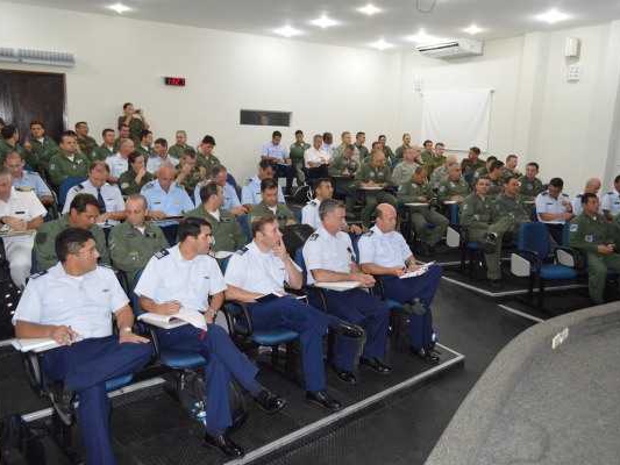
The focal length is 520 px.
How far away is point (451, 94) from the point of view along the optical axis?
35.6 feet

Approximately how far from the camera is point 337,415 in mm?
3088

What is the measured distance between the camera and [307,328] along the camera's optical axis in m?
3.17

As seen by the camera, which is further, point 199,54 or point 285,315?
point 199,54

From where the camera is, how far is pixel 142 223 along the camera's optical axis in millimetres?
3901

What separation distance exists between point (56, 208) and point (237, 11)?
15.0 ft

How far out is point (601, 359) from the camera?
81.8 inches

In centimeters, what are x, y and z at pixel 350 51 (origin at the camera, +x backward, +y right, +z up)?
(-1178, 93, 413)

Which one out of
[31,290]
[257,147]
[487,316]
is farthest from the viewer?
[257,147]

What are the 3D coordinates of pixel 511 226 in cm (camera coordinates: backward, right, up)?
(-614, 242, 8)

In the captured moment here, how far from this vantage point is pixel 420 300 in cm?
386

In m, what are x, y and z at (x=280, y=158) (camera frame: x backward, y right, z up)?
(-10.55, -0.59, 1.50)

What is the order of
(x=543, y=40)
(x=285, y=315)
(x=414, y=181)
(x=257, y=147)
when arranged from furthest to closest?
(x=257, y=147)
(x=543, y=40)
(x=414, y=181)
(x=285, y=315)

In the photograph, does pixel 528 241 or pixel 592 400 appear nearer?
pixel 592 400

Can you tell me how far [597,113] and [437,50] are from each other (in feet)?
10.7

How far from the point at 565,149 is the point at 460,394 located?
699 centimetres

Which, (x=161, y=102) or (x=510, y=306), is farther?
(x=161, y=102)

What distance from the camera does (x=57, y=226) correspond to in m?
3.67

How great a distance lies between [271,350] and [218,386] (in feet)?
3.90

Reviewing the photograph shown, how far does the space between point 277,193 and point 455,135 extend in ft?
23.2

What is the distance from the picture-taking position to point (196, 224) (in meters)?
3.12

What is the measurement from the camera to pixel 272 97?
431 inches

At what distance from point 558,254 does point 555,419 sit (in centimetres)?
420
